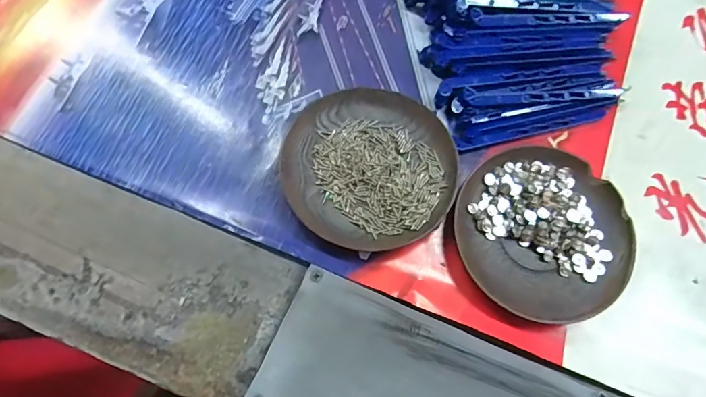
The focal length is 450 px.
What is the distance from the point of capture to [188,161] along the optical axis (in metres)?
0.314

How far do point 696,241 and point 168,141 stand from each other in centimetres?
37.5

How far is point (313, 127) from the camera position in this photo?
0.315 meters

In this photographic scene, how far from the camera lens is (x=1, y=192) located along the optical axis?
0.995 ft

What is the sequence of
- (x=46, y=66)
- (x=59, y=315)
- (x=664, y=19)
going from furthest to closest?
(x=664, y=19) > (x=46, y=66) > (x=59, y=315)

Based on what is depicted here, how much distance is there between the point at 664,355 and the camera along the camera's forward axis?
0.284 meters

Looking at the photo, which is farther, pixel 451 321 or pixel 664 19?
pixel 664 19

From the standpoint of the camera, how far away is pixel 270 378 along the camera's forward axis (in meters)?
0.265

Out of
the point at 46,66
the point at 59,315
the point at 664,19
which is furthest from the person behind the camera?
the point at 664,19

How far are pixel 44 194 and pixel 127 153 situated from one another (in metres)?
0.060

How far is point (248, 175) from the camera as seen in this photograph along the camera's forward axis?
0.314 m

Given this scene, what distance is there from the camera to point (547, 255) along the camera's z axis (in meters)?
0.297

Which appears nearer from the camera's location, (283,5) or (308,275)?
(308,275)

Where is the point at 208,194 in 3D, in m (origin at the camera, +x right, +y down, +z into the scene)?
(-0.098, -0.003, 0.307)

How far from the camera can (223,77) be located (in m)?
0.338

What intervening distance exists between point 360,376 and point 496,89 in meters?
0.218

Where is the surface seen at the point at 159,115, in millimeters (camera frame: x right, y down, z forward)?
(-139, -60, 324)

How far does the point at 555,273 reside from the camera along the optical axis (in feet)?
0.963

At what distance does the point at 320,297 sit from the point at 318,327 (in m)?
0.018

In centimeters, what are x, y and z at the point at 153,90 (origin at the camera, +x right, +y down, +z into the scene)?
(-14.6, -7.9, 33.0)

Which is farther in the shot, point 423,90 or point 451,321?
point 423,90

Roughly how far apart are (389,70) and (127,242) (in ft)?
0.728

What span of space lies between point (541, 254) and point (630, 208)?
7.7cm
